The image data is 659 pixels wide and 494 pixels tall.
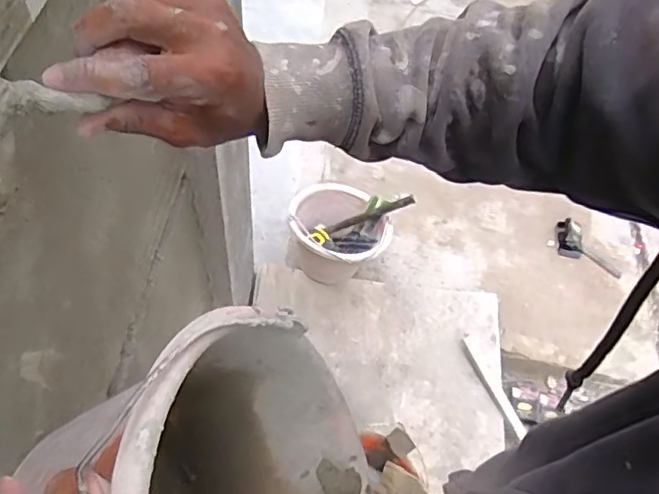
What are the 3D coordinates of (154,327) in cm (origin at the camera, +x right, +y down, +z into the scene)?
(-22.8, 10.5, 74.0)

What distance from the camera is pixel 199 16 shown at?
0.987ft

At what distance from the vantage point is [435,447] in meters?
1.261

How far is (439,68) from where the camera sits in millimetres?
358

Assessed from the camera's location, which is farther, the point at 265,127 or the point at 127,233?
the point at 127,233

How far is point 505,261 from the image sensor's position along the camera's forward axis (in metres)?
1.549

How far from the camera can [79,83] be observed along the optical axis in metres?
0.273

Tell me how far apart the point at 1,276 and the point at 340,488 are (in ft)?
0.906

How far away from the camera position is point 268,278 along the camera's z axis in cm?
138.1

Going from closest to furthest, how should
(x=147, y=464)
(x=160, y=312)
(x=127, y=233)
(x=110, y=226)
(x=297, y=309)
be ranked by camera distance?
(x=147, y=464) < (x=110, y=226) < (x=127, y=233) < (x=160, y=312) < (x=297, y=309)

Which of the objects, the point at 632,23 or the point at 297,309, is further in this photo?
the point at 297,309

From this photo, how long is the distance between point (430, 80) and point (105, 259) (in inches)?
15.26

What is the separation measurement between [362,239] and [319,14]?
1.121 meters

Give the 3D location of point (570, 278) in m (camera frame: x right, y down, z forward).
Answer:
(0.620, 0.081, 1.541)

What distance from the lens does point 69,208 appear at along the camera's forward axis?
0.466 meters

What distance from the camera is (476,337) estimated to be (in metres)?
1.384

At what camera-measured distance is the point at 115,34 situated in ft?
0.931

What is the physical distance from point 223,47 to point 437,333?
117.8cm

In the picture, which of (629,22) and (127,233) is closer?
(629,22)

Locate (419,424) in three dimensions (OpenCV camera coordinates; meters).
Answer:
(0.195, 0.387, 1.277)

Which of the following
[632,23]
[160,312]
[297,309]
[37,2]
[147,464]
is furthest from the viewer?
[297,309]

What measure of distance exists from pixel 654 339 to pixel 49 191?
1537mm

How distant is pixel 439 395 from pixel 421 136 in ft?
3.391
